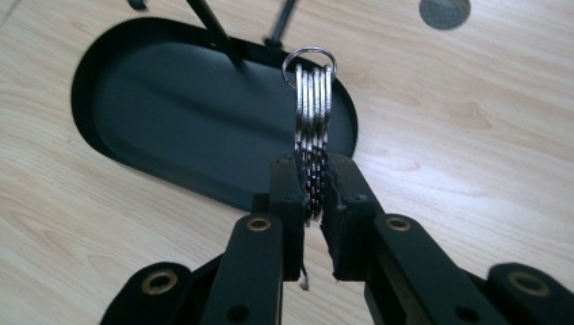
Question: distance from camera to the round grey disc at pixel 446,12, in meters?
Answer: I'd estimate 0.288 meters.

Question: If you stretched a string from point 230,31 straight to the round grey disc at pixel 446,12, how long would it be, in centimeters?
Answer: Somewhere around 21.9 centimeters.

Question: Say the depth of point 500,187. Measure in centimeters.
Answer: I'd estimate 26.1 centimeters.

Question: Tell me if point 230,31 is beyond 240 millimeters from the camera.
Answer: Yes.

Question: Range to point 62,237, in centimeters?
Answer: 30.8 centimeters from the camera.

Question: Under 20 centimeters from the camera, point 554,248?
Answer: No.

